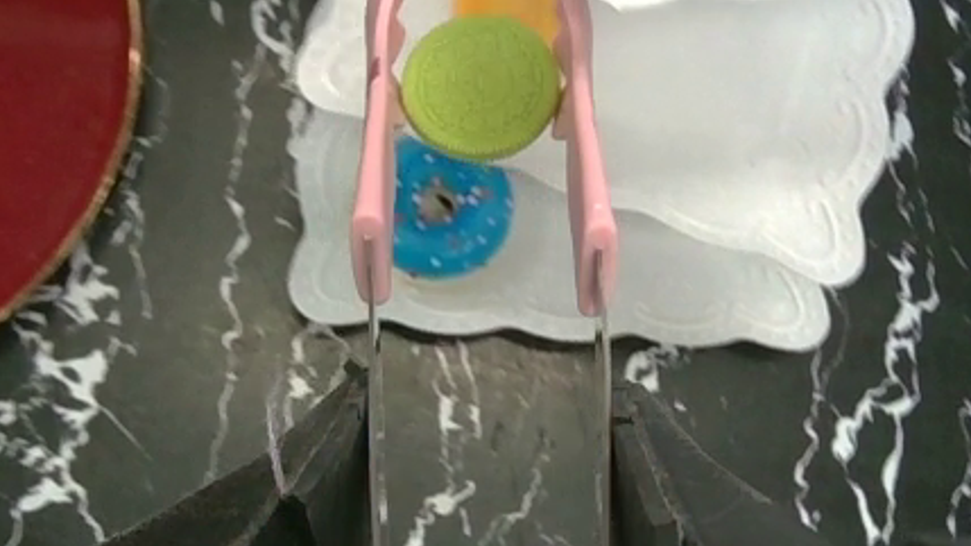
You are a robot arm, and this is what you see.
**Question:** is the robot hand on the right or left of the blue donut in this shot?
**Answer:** Right.

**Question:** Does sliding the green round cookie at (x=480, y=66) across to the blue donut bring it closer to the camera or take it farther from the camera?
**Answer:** Farther.

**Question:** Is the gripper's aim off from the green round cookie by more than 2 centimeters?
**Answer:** Yes.

